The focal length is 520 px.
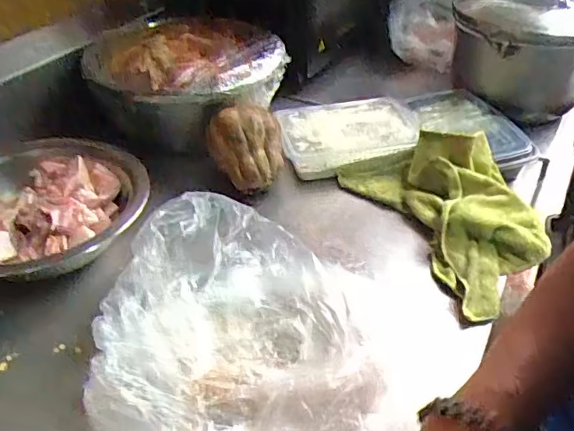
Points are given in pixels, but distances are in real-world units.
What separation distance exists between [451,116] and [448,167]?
0.157m

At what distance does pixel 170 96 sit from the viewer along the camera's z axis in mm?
654

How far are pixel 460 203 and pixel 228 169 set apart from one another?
28.6 centimetres

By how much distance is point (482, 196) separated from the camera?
0.629 metres

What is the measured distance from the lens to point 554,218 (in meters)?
1.449

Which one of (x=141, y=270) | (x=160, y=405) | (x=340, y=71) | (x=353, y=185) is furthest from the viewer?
(x=340, y=71)

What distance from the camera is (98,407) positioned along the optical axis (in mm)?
441

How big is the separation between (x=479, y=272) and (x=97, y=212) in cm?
43.2

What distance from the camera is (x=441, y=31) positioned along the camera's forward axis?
95.2cm

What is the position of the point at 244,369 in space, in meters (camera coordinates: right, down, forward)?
(-0.039, 0.141, 0.476)

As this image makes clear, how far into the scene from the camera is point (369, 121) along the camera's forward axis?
0.758m

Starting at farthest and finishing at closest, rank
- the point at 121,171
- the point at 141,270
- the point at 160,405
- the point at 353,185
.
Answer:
the point at 353,185
the point at 121,171
the point at 141,270
the point at 160,405

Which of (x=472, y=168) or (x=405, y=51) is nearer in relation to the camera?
(x=472, y=168)

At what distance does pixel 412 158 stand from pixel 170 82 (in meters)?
0.338

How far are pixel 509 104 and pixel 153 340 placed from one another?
2.164 ft

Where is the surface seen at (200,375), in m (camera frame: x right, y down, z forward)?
(-0.079, 0.145, 0.471)

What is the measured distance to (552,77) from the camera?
787mm

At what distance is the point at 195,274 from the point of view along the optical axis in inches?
21.40

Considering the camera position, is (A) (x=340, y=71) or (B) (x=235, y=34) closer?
(B) (x=235, y=34)

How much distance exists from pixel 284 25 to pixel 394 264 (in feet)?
2.410

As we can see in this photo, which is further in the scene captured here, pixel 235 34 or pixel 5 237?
pixel 235 34

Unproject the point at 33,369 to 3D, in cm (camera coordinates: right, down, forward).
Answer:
(-25.1, 15.3, 51.3)

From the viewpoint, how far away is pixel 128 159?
0.644 m
